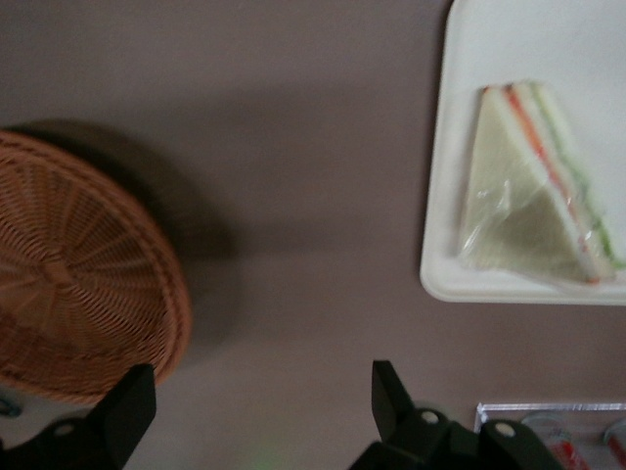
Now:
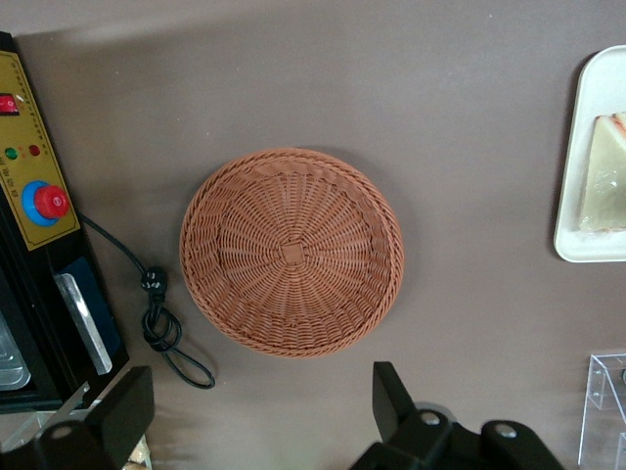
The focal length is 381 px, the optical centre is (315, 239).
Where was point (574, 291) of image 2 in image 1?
[454, 332]
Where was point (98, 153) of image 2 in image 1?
out of view
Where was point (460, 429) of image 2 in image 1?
on the gripper
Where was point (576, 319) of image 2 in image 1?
[457, 366]
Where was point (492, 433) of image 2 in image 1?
on the gripper
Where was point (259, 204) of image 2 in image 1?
out of view
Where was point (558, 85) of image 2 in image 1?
[416, 30]
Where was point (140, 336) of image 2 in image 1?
out of view
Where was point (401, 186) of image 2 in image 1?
[195, 184]
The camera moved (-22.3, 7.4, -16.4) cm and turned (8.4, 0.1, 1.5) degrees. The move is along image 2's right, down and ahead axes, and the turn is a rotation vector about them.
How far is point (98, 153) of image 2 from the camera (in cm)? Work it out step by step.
Same point in image 1: out of view, so can't triangulate
Depth by eye ≈ 52.1 cm
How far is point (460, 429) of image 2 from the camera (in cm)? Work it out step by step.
Same point in image 1: it moves with the camera, so can't triangulate
Depth by eye ≈ 10.8 cm
